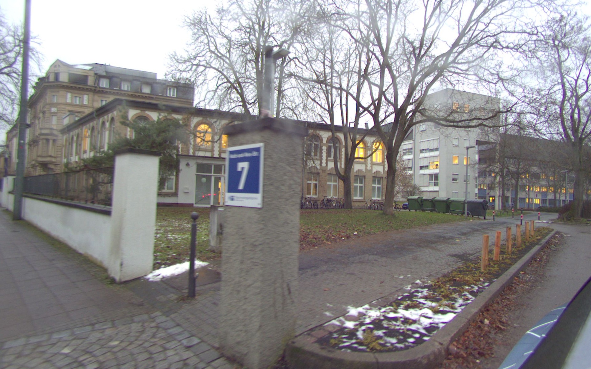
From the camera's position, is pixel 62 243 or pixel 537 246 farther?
pixel 537 246

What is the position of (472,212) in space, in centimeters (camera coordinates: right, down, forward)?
(1303, 218, 2203)

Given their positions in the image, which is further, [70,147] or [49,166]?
[49,166]

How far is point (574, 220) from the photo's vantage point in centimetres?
2102

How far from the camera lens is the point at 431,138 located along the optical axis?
56.0 metres

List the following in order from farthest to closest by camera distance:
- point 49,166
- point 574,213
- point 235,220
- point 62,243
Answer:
1. point 49,166
2. point 574,213
3. point 235,220
4. point 62,243

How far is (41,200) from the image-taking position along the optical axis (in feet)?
32.3

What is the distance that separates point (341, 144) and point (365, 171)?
3596 millimetres

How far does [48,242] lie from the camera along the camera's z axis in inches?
293

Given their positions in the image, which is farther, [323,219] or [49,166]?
[49,166]

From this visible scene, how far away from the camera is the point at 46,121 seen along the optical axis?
45.2 m

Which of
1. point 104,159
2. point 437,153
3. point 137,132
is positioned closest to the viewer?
point 104,159

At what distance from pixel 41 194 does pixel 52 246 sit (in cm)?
502

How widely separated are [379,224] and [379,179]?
20.4m

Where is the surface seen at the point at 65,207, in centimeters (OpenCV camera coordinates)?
(-548, 62, 741)

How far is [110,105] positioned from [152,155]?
23669 millimetres

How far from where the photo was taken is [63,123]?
3680 centimetres

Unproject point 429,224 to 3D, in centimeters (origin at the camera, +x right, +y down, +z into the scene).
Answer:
(617, 186, 1367)

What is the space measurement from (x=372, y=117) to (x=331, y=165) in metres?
15.9

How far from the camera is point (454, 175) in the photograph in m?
52.8

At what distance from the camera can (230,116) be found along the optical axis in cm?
2603

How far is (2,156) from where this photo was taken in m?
79.9

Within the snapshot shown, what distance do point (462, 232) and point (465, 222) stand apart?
17.4 ft
